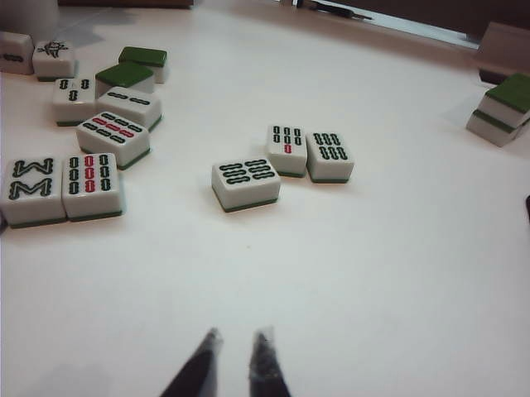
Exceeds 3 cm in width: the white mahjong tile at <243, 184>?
Yes
